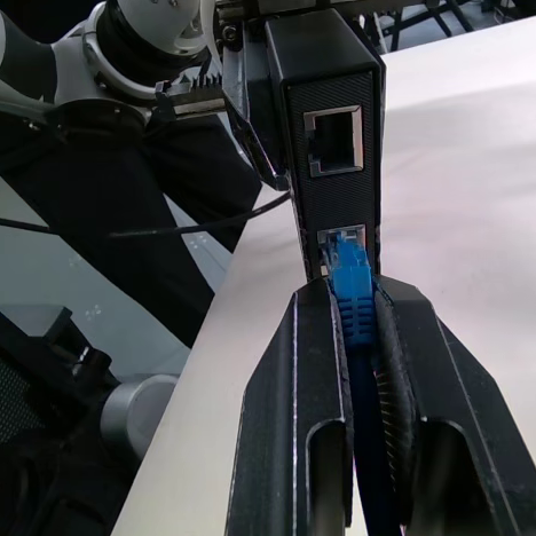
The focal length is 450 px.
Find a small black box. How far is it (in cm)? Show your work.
Location: (328, 148)
Edges: (285, 149), (381, 137)
Span in the image = √((381 - 285)² + (149 - 137)²) = 97 px
True span ≈ 2.1 cm
Distance from the camera = focal length × true span / span in the image = 450 × 2.1 / 97 = 9.7 cm
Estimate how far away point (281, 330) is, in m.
0.076
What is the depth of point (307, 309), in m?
0.079
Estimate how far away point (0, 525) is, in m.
0.321
